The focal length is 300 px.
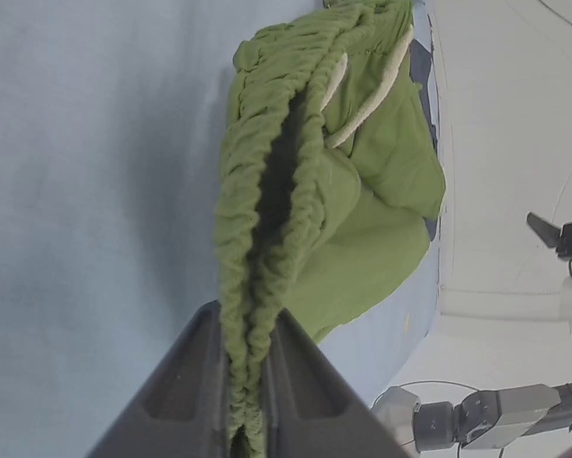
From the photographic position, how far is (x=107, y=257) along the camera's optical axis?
3.77 inches

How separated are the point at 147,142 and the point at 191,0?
7.2cm

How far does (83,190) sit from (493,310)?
1044mm

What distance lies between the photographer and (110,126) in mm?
89

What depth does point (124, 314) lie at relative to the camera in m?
0.104

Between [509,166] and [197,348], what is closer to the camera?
[197,348]

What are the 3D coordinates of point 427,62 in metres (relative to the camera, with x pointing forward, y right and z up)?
(0.652, 0.370, 0.392)

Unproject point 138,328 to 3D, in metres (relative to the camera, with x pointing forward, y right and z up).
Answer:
(0.110, -0.055, -0.041)

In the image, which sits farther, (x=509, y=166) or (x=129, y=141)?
(x=509, y=166)

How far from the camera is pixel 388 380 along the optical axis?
0.477 m

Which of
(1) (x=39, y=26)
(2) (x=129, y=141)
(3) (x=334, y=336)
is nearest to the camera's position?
(1) (x=39, y=26)

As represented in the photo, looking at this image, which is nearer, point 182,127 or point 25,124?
point 25,124

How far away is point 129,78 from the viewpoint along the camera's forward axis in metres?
0.091

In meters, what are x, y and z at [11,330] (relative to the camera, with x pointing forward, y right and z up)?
(0.070, -0.080, -0.037)

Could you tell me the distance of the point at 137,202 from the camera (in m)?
0.103

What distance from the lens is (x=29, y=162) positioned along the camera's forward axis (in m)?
0.069

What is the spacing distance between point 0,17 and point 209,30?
0.093m

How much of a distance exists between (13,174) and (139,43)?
0.067 m

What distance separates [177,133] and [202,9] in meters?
0.064

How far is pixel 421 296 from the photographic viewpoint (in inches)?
26.12

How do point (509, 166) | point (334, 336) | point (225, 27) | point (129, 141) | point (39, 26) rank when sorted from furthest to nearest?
point (509, 166)
point (334, 336)
point (225, 27)
point (129, 141)
point (39, 26)

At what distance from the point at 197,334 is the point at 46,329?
52 millimetres

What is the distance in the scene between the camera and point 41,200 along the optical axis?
0.074 m
